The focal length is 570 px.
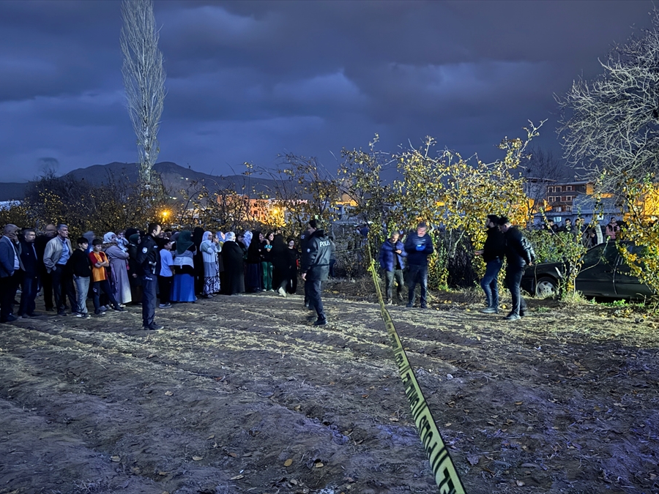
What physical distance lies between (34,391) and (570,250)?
9.30m

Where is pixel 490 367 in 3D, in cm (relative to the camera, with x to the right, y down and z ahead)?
(182, 136, 631)

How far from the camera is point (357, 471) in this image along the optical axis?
383 cm

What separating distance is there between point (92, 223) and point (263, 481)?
18.9 meters

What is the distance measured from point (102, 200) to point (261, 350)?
17.5 meters

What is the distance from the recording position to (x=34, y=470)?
3.97m

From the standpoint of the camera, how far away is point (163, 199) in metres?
22.7

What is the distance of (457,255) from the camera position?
1397cm

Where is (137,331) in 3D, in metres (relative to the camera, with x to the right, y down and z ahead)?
(-3.03, 1.35, 9.20)

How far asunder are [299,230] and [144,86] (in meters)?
29.4

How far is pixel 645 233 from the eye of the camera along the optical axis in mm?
9174

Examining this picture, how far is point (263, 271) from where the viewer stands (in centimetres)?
1538

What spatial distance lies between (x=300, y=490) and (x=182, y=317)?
7.38 meters

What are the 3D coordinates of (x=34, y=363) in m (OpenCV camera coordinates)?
(-3.58, 1.42, 7.16)

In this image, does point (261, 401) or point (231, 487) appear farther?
point (261, 401)

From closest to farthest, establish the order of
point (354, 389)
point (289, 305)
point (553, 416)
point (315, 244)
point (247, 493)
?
point (247, 493)
point (553, 416)
point (354, 389)
point (315, 244)
point (289, 305)

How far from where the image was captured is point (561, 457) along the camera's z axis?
12.9 feet

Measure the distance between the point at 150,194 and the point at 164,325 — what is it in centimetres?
1205

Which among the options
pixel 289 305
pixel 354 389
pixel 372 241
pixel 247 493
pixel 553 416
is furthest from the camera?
pixel 372 241

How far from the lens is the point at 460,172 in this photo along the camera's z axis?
43.4 feet

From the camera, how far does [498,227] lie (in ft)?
31.3

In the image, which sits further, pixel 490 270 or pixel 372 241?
pixel 372 241

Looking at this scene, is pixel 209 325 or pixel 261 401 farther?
pixel 209 325
